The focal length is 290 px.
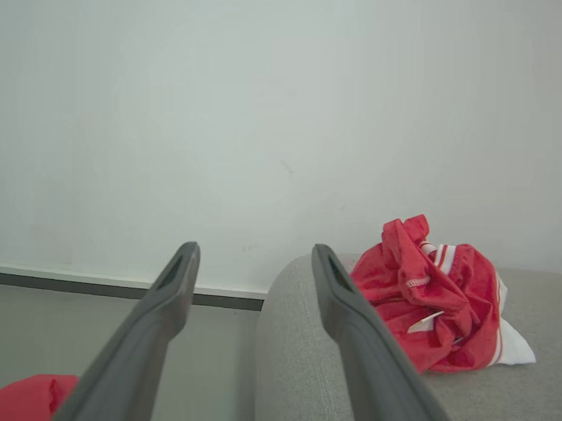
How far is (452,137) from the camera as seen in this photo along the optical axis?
673 millimetres

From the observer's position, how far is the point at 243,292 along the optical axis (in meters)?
0.776

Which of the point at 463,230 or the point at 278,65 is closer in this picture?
the point at 278,65

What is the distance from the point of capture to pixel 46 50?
21.54 inches

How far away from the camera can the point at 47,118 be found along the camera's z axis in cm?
58.8

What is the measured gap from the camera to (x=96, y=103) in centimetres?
59.0

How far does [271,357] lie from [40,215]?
0.676 meters

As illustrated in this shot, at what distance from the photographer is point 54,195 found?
646 mm

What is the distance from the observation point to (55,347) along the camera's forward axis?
57.5 centimetres

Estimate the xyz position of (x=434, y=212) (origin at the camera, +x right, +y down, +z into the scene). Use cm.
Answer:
(37.6, 0.6, 73.4)

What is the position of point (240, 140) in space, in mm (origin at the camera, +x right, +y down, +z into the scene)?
(-91, -154, 641)

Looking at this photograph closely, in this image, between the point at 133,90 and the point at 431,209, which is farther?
the point at 431,209

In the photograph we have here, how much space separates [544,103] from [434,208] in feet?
1.030

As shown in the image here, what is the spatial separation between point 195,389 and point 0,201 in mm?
653

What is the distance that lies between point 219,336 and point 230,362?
3.21 inches

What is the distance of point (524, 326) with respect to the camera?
344 mm

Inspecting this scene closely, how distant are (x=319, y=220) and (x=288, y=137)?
0.710ft

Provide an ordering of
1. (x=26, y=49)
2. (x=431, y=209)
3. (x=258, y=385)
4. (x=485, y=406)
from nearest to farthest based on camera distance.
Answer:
(x=485, y=406) < (x=258, y=385) < (x=26, y=49) < (x=431, y=209)

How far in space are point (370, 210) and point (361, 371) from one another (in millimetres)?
692

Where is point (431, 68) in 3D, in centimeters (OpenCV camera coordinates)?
(30.4, -28.9, 62.0)

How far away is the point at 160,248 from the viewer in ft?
2.350

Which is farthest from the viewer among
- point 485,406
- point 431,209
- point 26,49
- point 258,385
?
point 431,209

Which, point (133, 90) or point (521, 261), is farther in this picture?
point (521, 261)
